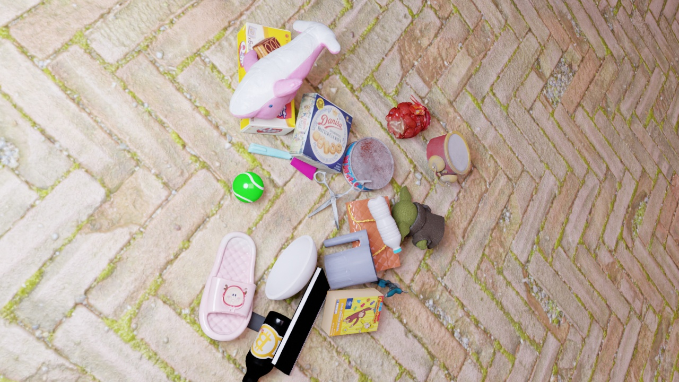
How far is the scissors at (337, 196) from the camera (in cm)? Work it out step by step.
Opposite edges: (314, 172), (370, 182)
Physical size across the view ~ 13.0 cm
Size in pixels = sqrt((370 - 314)**2 + (182 - 172)**2) = 57 px
Focal length ~ 490 px
Distance from the camera = focal length * physical size / size in pixels = 490 * 13.0 / 57 = 111.8 cm
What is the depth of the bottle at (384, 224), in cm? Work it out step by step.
Opposite edges: (374, 197), (398, 252)
Physical size across the view ~ 13.9 cm
Size in pixels = sqrt((398 - 374)**2 + (252 - 197)**2) = 60 px
Distance from the camera = focal length * physical size / size in pixels = 490 * 13.9 / 60 = 113.5 cm
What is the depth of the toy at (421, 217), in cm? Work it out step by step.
Opposite edges: (394, 204), (439, 242)
Physical size across the view ~ 14.8 cm
Size in pixels = sqrt((439 - 394)**2 + (242 - 204)**2) = 59 px
Distance from the camera = focal length * physical size / size in pixels = 490 * 14.8 / 59 = 122.9 cm
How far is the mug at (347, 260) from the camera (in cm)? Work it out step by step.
Opposite edges: (343, 235), (355, 285)
Physical size across the view ~ 11.5 cm
Size in pixels = sqrt((355 - 343)**2 + (285 - 235)**2) = 51 px
Distance from the camera = focal length * physical size / size in pixels = 490 * 11.5 / 51 = 110.5 cm
